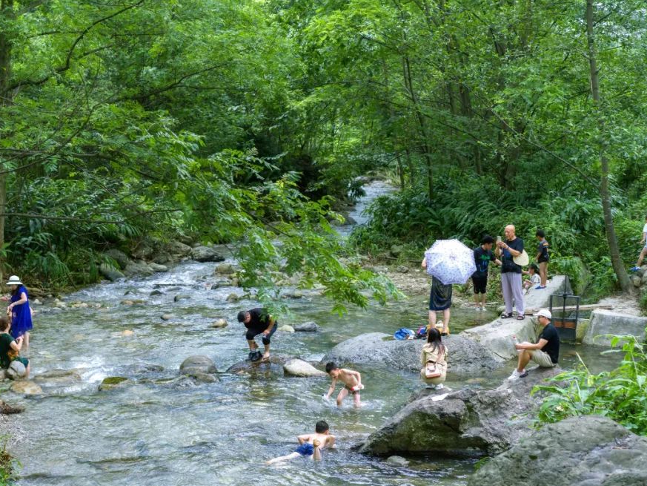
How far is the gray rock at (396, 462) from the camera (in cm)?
767.6
